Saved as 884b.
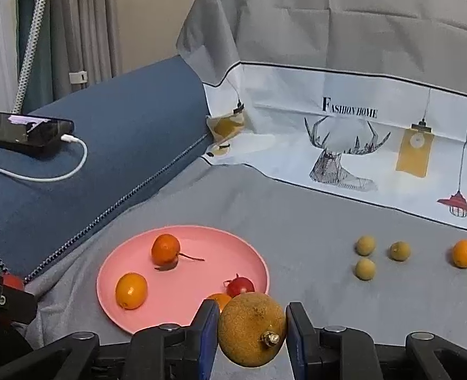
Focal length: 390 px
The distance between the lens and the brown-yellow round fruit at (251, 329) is 5 inches.
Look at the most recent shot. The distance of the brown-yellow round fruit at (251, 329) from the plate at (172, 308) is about 13 inches.
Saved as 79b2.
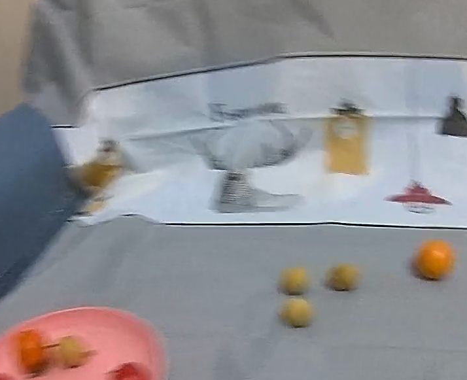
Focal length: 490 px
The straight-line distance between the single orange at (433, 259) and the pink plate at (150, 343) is 11 inches.
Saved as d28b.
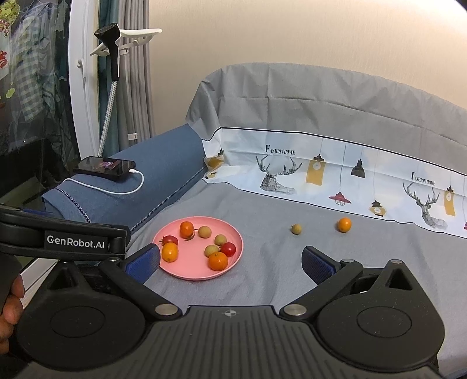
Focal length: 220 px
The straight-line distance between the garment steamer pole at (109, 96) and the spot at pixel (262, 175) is 28 inches.
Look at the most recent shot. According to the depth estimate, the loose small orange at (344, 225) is 20 inches from the camera.
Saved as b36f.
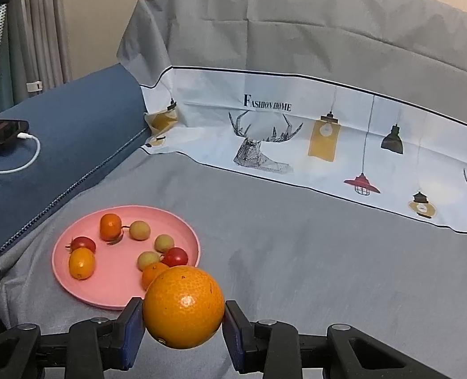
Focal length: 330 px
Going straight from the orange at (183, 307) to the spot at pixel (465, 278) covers 21 inches.
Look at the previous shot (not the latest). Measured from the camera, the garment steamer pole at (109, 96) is 29 inches away.
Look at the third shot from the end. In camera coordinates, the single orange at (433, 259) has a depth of 18 inches.
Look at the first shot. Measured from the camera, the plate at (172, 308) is 17 inches away.
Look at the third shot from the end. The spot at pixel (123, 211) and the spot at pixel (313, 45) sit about 14 inches from each other.
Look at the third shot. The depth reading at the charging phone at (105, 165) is 18 inches.
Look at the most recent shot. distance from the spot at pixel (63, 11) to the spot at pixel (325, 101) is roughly 37 inches
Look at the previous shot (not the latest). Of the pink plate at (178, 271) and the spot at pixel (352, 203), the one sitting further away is the spot at pixel (352, 203).
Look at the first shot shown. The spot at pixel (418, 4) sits 25 inches from the camera.
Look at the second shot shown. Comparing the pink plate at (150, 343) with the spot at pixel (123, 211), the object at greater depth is the spot at pixel (123, 211).
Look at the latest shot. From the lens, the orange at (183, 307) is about 4 inches away.
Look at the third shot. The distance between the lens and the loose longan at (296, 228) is 21 inches.
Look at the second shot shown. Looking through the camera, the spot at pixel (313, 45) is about 27 inches away.
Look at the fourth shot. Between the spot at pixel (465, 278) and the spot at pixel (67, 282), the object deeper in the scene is the spot at pixel (465, 278).
